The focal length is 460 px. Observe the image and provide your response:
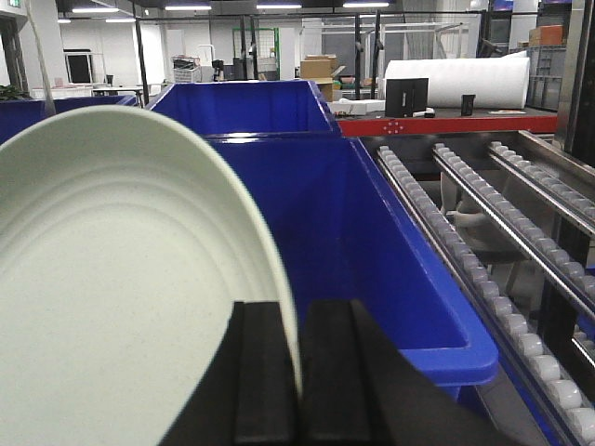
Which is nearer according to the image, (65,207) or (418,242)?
(65,207)

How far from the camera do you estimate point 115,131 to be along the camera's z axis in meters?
0.188

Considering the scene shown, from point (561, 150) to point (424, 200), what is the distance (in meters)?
0.431

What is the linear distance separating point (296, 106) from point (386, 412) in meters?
1.072

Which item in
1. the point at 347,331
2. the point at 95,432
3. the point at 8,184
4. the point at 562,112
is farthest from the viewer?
the point at 562,112

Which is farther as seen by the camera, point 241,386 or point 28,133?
point 28,133

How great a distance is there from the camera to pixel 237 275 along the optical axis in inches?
6.73

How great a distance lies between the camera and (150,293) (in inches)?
7.54

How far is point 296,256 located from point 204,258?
538 millimetres

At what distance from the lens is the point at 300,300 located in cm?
61.1

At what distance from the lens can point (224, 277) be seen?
0.176m

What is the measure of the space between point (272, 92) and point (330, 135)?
0.425 metres

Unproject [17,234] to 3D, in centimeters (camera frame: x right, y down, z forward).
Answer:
(-12.7, 1.2, 21.1)

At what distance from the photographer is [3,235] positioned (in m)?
0.209

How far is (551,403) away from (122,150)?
0.492 m

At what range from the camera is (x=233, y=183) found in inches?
6.01

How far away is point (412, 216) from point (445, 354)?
0.663m

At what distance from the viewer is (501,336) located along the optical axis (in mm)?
580

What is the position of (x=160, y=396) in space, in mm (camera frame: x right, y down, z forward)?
(-53, 73, 178)

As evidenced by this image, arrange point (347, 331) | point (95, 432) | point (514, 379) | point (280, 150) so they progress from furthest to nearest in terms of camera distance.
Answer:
point (280, 150)
point (514, 379)
point (95, 432)
point (347, 331)

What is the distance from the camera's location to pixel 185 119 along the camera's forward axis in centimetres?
110.2

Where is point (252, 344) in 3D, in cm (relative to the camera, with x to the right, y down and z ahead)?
(-1.0, 2.9, 9.9)

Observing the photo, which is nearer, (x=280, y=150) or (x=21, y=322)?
(x=21, y=322)
